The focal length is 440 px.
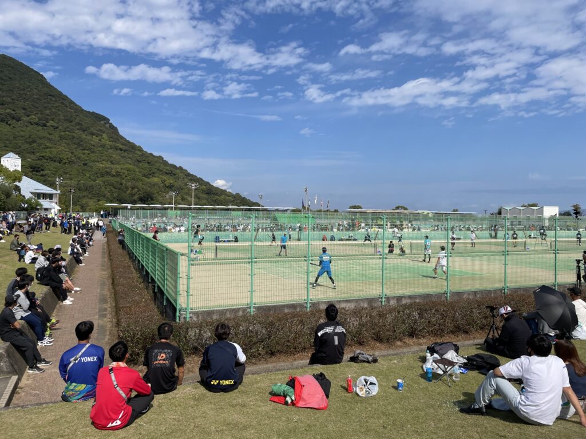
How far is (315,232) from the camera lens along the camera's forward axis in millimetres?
12430

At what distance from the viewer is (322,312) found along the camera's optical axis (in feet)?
30.8

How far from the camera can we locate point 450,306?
396 inches

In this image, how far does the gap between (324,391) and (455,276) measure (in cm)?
1276

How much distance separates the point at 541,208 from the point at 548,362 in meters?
62.5

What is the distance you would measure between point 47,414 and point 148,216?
3543cm

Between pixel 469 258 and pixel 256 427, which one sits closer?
pixel 256 427

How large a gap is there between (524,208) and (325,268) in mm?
58462

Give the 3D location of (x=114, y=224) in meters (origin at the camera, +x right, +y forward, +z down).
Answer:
(-21.27, 52.09, 0.58)

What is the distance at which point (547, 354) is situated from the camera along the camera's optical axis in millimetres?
5094

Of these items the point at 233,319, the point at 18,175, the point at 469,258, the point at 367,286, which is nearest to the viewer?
the point at 233,319

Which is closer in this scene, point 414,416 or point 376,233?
point 414,416

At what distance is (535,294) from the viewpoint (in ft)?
27.6

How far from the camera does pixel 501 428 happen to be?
5.02m

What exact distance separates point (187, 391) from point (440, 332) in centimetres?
600

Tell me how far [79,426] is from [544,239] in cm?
1772

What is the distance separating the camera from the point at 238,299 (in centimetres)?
1105

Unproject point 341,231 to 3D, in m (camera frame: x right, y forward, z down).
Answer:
(1.49, 13.37, 0.36)

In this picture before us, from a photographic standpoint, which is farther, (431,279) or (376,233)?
(431,279)

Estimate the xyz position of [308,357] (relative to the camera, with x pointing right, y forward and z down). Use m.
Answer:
(0.30, 8.26, 2.61)

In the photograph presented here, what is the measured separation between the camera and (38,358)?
7910 millimetres

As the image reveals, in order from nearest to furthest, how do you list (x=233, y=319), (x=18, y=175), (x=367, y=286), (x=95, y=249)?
(x=233, y=319) → (x=367, y=286) → (x=95, y=249) → (x=18, y=175)

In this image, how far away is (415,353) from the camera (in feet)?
27.1
